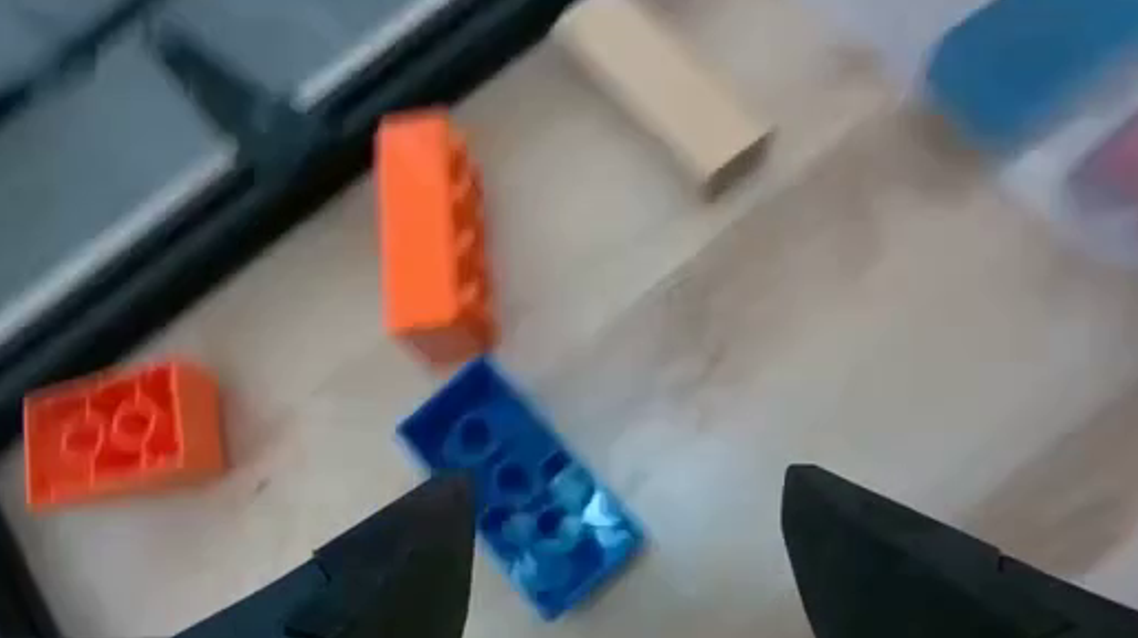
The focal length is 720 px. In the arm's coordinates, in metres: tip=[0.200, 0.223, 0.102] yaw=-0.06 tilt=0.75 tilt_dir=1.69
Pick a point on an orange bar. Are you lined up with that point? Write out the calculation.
Orange bar: at (436, 252)
Where the gripper would land if lowered vertically: (655, 576)
Gap right in the picture ≈ -0.054 m
Gap up in the picture ≈ 0.081 m
Picture right, in the arm's axes = (cos(yaw), sin(yaw)) = (cos(-0.06), sin(-0.06)) = (0.998, -0.060)
Picture up, in the arm's axes = (-sin(yaw), cos(yaw)) = (0.060, 0.998)
Move = gap right × picture right + gap up × picture up = -0.054 × (0.998, -0.060) + 0.081 × (0.060, 0.998) = (-0.049, 0.084) m
New position = tip + move = (0.200, 0.223) + (-0.049, 0.084) = (0.151, 0.307) m
Length of the move = √((-0.049)² + 0.084²) = 0.097 m
Lined up (within 0.02 m)? 0.097 ≥ 0.02, so no
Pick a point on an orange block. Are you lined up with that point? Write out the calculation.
Orange block: at (127, 433)
Where the gripper would land if lowered vertically: (655, 576)
Gap right in the picture ≈ -0.149 m
Gap up in the picture ≈ 0.038 m
Picture right, in the arm's axes = (cos(yaw), sin(yaw)) = (cos(-0.06), sin(-0.06)) = (0.998, -0.060)
Picture up, in the arm's axes = (-sin(yaw), cos(yaw)) = (0.060, 0.998)
Move = gap right × picture right + gap up × picture up = -0.149 × (0.998, -0.060) + 0.038 × (0.060, 0.998) = (-0.146, 0.047) m
New position = tip + move = (0.200, 0.223) + (-0.146, 0.047) = (0.054, 0.270) m
Length of the move = √((-0.146)² + 0.047²) = 0.153 m
Lined up (within 0.02 m)? 0.153 ≥ 0.02, so no
